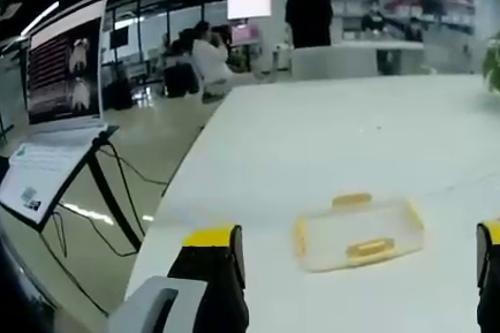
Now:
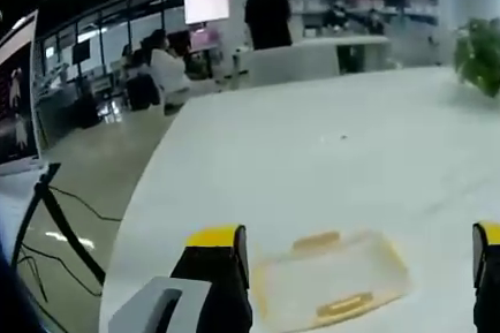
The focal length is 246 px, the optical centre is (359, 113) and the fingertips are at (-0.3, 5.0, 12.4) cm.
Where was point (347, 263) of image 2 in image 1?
[376, 218]
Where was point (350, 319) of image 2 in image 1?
[375, 264]
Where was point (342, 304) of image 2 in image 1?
[368, 246]
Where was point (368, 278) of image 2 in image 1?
[392, 229]
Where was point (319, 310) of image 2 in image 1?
[348, 250]
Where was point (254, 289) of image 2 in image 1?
[295, 235]
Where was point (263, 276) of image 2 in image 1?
[305, 225]
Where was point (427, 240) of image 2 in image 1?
[444, 209]
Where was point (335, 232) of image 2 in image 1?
[368, 194]
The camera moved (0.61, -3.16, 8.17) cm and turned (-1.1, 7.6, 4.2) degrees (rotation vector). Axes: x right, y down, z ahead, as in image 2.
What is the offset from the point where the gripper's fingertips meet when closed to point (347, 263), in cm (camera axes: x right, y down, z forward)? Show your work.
Same point in image 1: (376, 218)
Lens distortion: too large to triangulate
Estimated depth: about 26.0 cm
Right of the camera: about -1.5 cm
Down from the camera: about 18.4 cm
Offset = (right, down, depth) - fingertips = (-1.5, 18.4, 26.0) - (-0.3, 5.0, 12.4) = (-1.2, 13.4, 13.6) cm
Between the fingers? no
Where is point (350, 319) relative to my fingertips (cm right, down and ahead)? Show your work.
Same point in image 1: (375, 264)
Lens distortion: too large to triangulate
Estimated depth: about 18.6 cm
Right of the camera: about -0.9 cm
Down from the camera: about 21.3 cm
Offset = (right, down, depth) - fingertips = (-0.9, 21.3, 18.6) - (-0.3, 5.0, 12.4) = (-0.6, 16.3, 6.2) cm
Between the fingers? no
